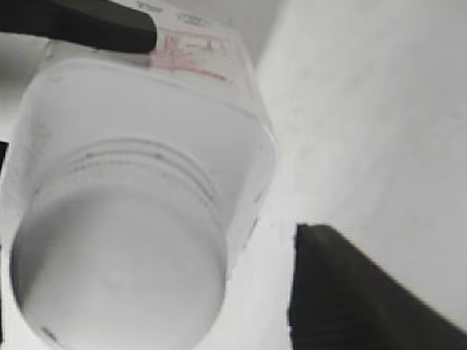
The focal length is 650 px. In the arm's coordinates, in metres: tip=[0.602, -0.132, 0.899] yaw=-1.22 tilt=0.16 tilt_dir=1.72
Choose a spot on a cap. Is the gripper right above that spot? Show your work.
Cap: at (120, 284)
Going straight down, the gripper lands at: (146, 275)
Error right in the picture: about -0.004 m
Error up in the picture: about 0.000 m
Picture right, in the arm's axes = (cos(yaw), sin(yaw)) = (cos(-1.22), sin(-1.22)) = (0.344, -0.939)
Picture up, in the arm's axes = (-sin(yaw), cos(yaw)) = (0.939, 0.344)
Move = error right * picture right + error up * picture up = -0.004 * (0.344, -0.939) + 0.000 * (0.939, 0.344) = (-0.001, 0.004) m
Goal = tip + move = (0.602, -0.132) + (-0.001, 0.004) = (0.601, -0.128) m
Distance to move = sqrt((-0.001)^2 + 0.004^2) = 0.004 m
Lined up (within 0.02 m)? 0.004 < 0.02, so yes
